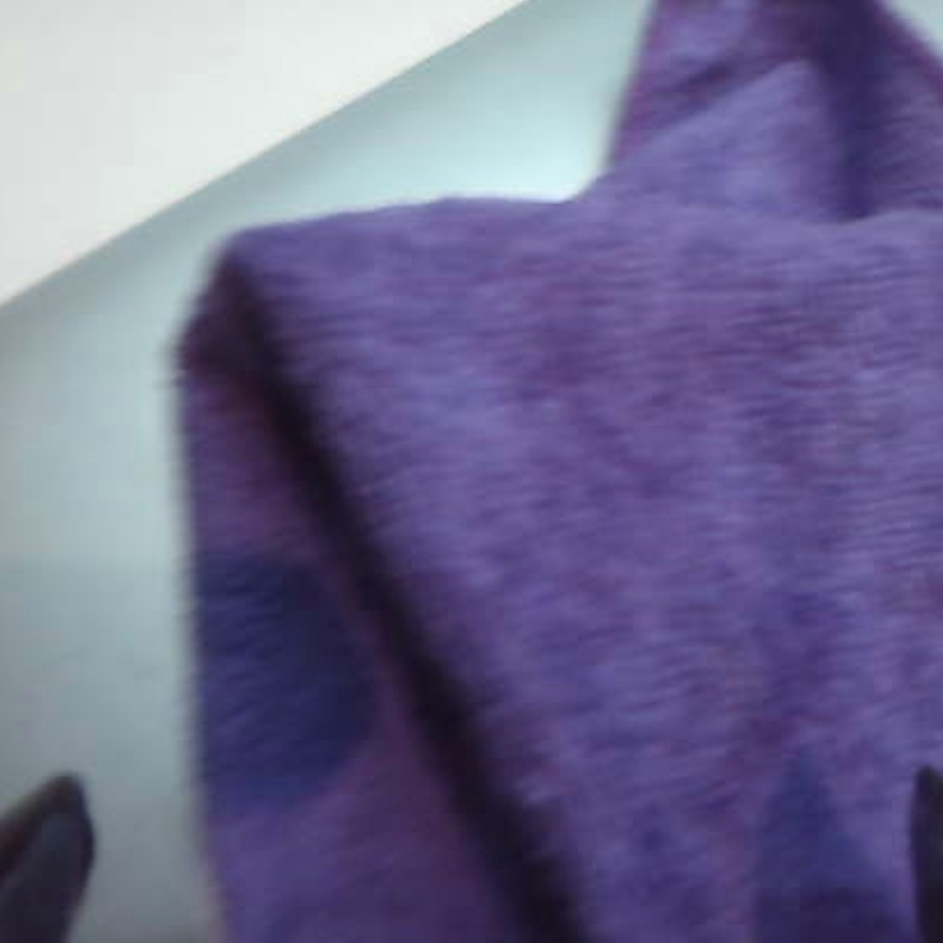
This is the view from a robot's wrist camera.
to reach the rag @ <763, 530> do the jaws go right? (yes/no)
Yes.
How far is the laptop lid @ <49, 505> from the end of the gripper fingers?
Around 8.9cm to the laptop lid @ <49, 505>.
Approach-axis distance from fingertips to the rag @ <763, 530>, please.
4.0cm or so.
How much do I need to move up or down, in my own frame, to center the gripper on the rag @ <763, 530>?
It's 0.2cm up.
